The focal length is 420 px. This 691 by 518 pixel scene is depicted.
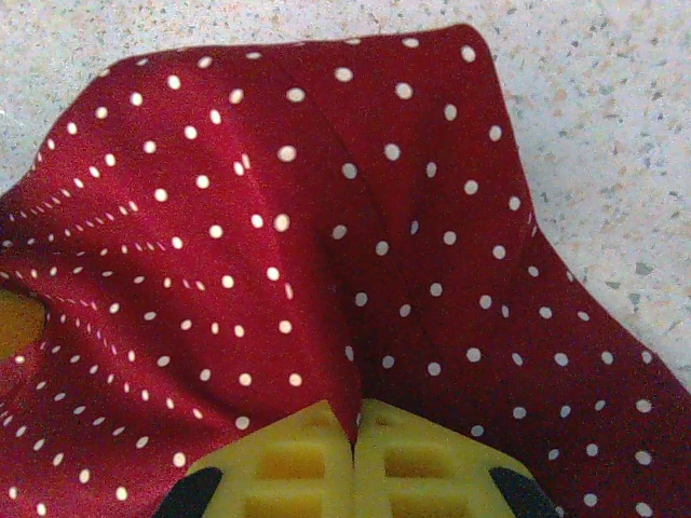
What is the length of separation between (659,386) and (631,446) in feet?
0.058

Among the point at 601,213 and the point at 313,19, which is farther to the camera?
the point at 313,19

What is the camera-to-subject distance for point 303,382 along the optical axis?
100 millimetres

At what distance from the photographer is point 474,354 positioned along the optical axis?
0.370 feet

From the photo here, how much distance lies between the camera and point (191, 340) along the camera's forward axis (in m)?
0.116

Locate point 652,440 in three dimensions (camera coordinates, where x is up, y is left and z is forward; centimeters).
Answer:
(-4.5, -7.7, 10.6)

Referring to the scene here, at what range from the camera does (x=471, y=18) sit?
0.491 ft

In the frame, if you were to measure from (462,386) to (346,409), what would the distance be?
0.147 ft

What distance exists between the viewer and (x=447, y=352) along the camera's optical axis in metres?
0.111

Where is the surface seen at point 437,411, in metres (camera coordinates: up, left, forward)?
(-0.039, -0.024, 0.112)

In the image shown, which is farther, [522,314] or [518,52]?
[518,52]

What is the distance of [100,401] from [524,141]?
0.155 m

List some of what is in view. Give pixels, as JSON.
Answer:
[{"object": "skirt", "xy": [324, 237]}]

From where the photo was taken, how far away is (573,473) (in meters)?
0.107

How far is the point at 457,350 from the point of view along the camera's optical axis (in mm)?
112

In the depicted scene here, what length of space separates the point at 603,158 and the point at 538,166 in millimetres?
19

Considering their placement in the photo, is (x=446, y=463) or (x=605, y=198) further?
(x=605, y=198)

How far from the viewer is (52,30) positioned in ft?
0.787
